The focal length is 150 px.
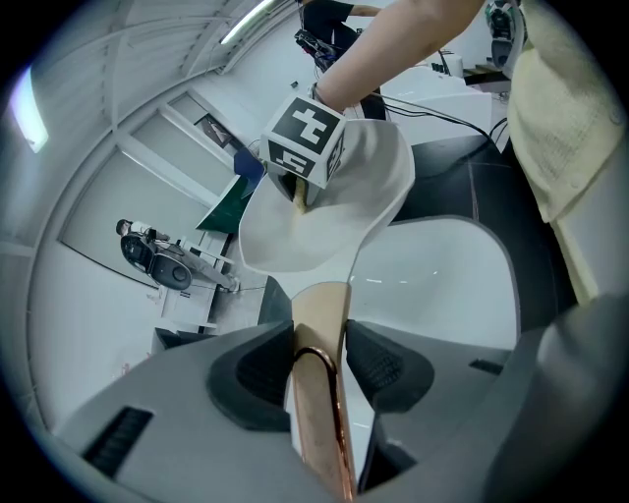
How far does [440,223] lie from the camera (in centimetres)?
17.0

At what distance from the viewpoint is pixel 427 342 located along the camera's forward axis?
0.173 ft

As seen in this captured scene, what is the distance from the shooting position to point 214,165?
230.6cm

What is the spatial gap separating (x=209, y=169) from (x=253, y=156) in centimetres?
135.1

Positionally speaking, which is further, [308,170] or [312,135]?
[308,170]

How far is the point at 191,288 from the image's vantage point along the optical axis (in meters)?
1.568

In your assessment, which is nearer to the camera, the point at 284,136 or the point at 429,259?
the point at 284,136

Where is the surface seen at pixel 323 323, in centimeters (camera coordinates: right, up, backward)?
(0.5, -5.1, -9.6)

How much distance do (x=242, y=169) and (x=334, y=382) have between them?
92.93 inches

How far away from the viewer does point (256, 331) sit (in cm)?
7.0

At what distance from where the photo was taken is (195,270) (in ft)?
5.316

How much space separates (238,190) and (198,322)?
196.0 cm

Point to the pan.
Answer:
[364,196]

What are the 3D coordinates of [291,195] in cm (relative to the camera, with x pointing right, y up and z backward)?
(-5.2, 10.7, -28.5)

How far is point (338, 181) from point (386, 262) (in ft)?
0.583

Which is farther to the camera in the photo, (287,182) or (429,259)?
(287,182)

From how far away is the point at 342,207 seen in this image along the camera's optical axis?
0.826 feet

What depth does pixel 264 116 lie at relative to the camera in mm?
2372
